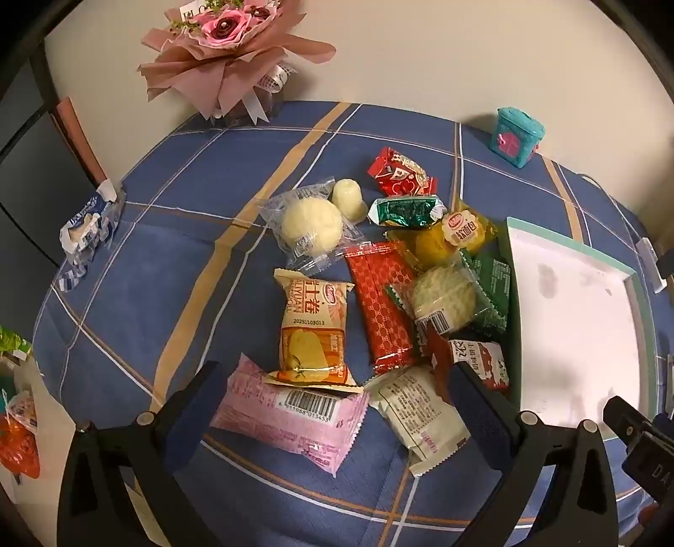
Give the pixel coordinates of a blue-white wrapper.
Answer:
(91,227)

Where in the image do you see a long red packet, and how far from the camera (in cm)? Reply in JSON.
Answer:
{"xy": [382, 302], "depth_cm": 20.8}

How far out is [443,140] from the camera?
34.5 centimetres

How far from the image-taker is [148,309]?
22.6 cm

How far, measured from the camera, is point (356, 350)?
0.201 m

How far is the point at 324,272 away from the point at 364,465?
0.167 m

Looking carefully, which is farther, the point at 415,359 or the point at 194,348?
the point at 194,348

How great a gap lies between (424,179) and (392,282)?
5.00 inches

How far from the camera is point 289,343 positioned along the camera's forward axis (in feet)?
0.541

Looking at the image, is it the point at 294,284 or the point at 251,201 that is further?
the point at 251,201

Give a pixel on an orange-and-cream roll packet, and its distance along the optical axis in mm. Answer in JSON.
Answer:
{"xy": [313, 327], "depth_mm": 173}

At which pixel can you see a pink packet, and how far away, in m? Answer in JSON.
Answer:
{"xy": [291, 416], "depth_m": 0.147}

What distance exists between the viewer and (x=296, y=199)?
0.225 metres

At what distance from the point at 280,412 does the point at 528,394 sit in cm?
20.4

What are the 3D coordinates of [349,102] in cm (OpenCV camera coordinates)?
(2.7, -38.0, 42.9)

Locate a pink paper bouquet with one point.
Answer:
(226, 54)

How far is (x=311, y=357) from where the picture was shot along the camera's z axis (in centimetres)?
16.1

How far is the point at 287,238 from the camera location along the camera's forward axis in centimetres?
22.3

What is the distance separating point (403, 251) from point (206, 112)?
0.369 m

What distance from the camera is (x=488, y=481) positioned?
0.136 m

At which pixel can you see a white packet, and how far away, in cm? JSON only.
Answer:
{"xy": [421, 416], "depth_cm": 15.7}

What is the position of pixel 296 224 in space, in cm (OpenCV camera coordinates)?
(-3.4, -5.6, 21.8)
